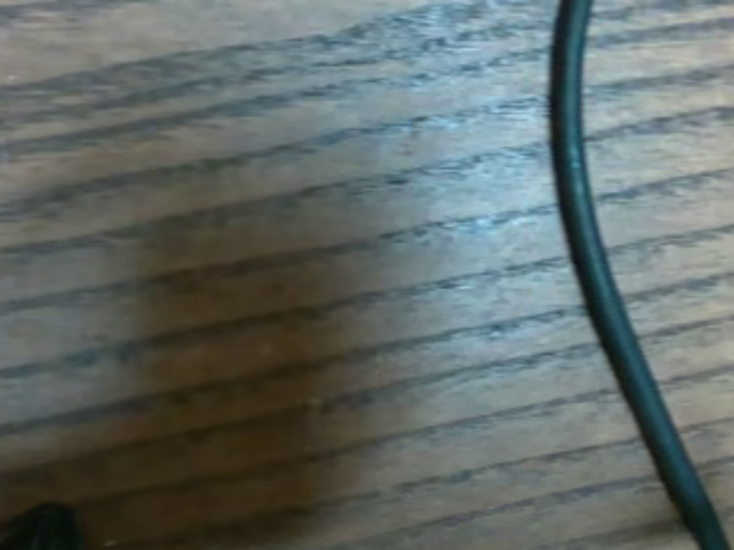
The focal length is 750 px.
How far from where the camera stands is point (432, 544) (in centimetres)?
10.5

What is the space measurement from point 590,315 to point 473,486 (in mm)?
30

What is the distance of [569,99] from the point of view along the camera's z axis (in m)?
0.10

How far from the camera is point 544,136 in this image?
0.10 meters

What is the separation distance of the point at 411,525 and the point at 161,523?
0.03 meters

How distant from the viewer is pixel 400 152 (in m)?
0.10

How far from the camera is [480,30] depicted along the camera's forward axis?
103 mm

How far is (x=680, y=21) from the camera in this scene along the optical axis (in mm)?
105

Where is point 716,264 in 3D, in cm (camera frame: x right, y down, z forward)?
(5.3, -0.2, 10.7)

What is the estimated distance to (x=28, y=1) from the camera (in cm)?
10.0

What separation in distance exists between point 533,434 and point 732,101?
5.8cm

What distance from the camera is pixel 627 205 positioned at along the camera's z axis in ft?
0.35

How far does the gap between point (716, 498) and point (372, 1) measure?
89 millimetres

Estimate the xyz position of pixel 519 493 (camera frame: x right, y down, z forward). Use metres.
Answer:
(0.022, 0.032, 0.106)

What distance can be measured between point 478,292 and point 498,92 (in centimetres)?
2.8

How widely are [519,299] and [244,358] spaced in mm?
39

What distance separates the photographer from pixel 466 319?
0.10m

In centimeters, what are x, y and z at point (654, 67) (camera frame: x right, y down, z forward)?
(4.2, -3.0, 10.5)
